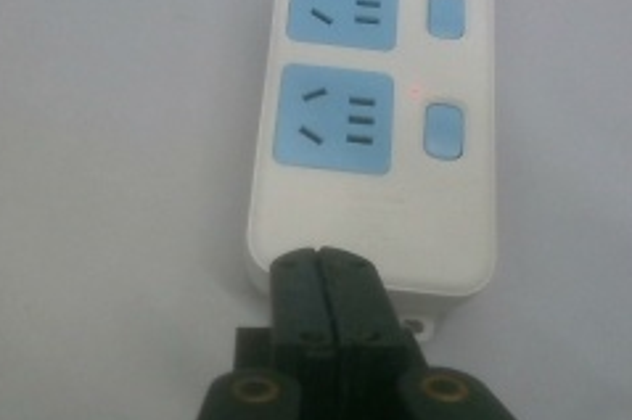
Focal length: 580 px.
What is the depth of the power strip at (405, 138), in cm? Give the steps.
Real size ≈ 7.0 cm
Endpoints: (257, 138), (493, 138)
Size in the image = 493 - 257 = 236 px
Distance = focal length × real size / size in the image = 580 × 7.0 / 236 = 17.2 cm
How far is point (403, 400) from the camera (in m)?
0.071
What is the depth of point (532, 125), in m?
0.205
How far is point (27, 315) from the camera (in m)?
0.179
